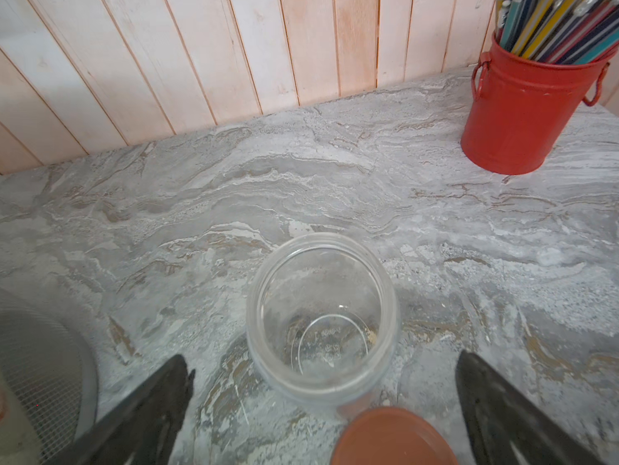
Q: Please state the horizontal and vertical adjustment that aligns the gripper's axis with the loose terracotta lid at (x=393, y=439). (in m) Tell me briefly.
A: Shift 0.042 m right and 0.111 m down.
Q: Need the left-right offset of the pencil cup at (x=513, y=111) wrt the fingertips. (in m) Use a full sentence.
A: Seen from the wrist camera, the pencil cup at (x=513, y=111) is offset from the fingertips by 0.178 m right.
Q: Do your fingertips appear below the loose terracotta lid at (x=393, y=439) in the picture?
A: No.
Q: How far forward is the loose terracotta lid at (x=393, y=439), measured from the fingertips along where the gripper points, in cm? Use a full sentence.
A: The approach depth from the fingertips to the loose terracotta lid at (x=393, y=439) is about 3.6 cm.
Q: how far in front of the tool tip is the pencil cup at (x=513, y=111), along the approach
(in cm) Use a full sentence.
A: Moving straight along its axis, the tool tip reaches the level of the pencil cup at (x=513, y=111) after 21.9 cm.
